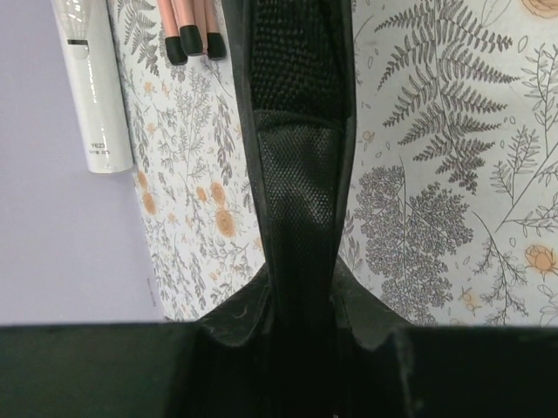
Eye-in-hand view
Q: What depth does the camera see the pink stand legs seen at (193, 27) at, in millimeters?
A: 361
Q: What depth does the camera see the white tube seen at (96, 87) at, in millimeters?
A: 555
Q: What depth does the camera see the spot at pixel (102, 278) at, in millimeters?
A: 681
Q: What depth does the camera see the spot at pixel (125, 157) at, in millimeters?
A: 612
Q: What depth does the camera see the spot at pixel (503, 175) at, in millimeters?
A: 247
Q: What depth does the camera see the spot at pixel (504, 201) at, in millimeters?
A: 251
